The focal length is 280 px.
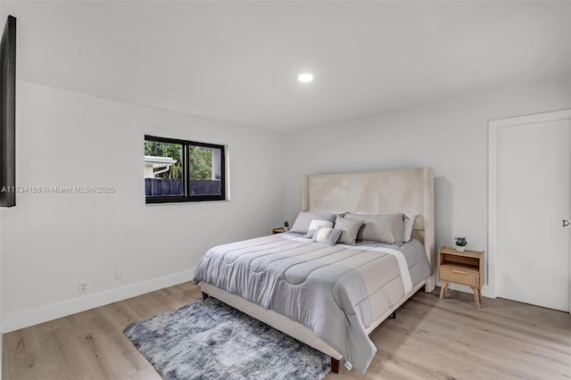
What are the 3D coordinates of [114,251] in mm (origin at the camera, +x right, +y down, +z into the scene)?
(-2012, 730, 3242)

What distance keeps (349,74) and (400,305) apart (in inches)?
92.9

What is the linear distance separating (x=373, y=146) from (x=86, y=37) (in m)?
3.49

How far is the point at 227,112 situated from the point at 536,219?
12.7 feet

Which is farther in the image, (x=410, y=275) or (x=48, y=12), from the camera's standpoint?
(x=410, y=275)

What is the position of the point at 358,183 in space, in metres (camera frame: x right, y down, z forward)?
(1.07, -0.10, 4.07)

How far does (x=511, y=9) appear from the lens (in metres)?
1.70

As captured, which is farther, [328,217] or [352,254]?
[328,217]

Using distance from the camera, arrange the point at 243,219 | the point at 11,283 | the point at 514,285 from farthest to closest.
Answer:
the point at 243,219, the point at 514,285, the point at 11,283

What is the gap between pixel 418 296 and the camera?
10.8ft

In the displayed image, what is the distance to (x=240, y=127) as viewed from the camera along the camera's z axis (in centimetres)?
460

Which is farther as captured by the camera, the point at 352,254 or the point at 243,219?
the point at 243,219

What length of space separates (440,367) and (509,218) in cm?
202

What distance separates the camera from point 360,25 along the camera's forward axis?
182 centimetres

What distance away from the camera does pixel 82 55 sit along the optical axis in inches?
86.0

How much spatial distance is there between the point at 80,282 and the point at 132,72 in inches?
89.9

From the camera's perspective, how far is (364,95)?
10.5ft

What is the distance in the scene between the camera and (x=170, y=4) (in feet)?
5.25

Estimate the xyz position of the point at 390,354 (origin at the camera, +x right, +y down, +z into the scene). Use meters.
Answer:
(0.82, 1.28, 2.15)

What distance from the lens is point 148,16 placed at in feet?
5.59

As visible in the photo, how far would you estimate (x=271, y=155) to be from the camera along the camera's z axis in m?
5.12

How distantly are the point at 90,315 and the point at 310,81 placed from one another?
333 cm

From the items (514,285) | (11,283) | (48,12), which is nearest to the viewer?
(48,12)
